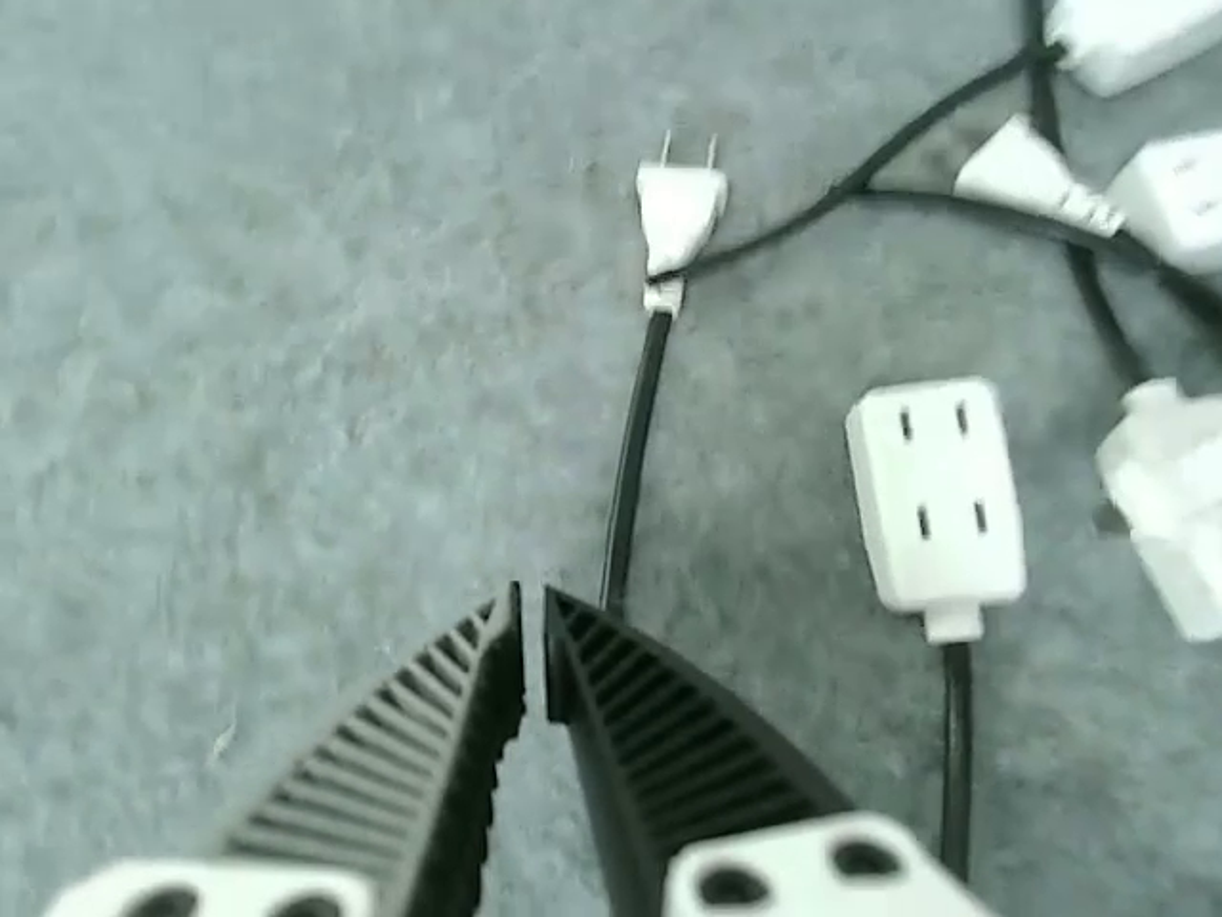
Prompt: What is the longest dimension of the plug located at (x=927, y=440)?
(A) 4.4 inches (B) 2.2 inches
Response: (B)

